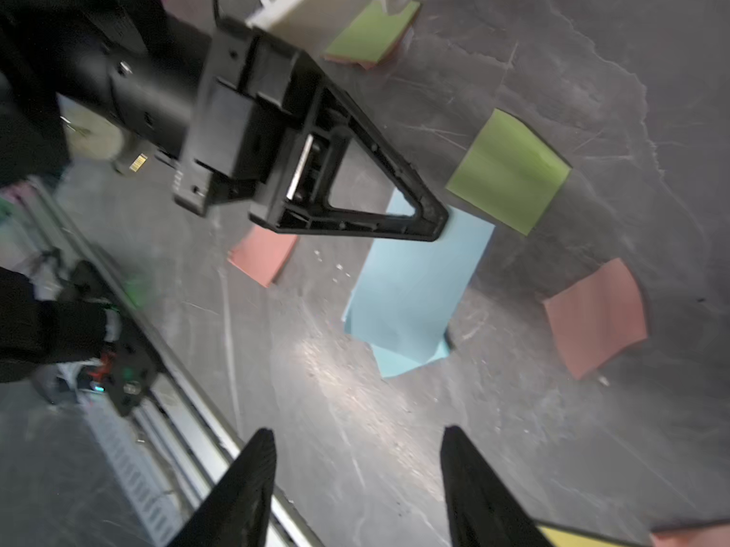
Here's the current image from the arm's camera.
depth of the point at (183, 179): 111 millimetres.
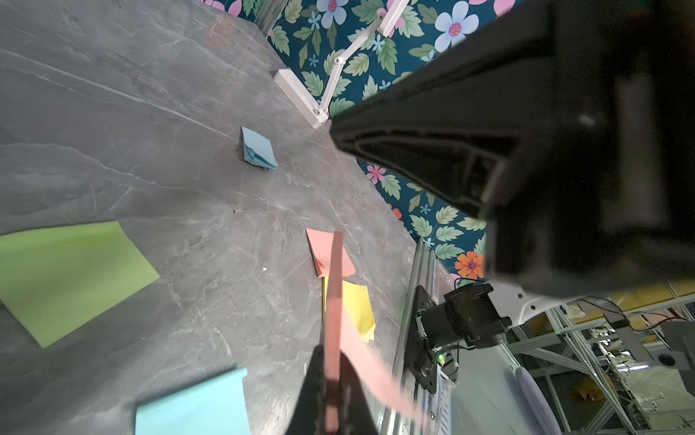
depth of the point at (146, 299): 197 millimetres.
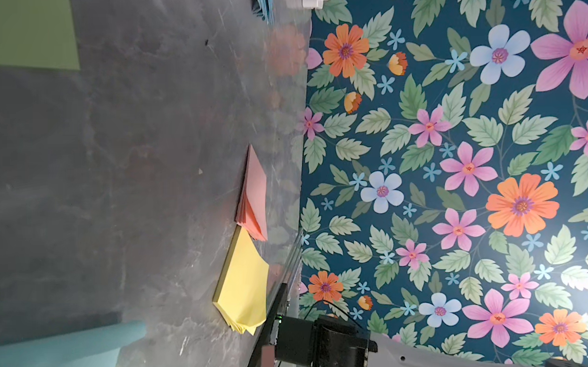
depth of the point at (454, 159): 692 millimetres.
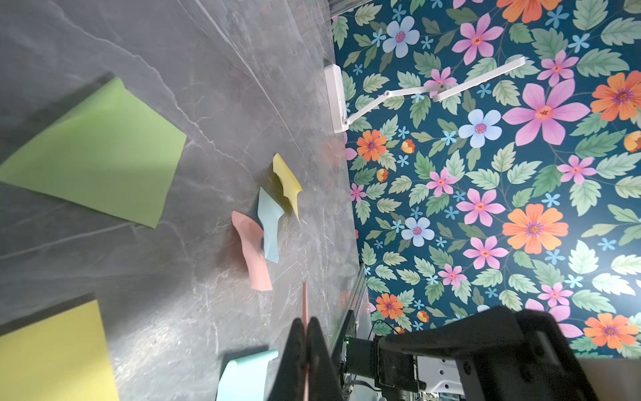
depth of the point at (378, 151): 689 millimetres.
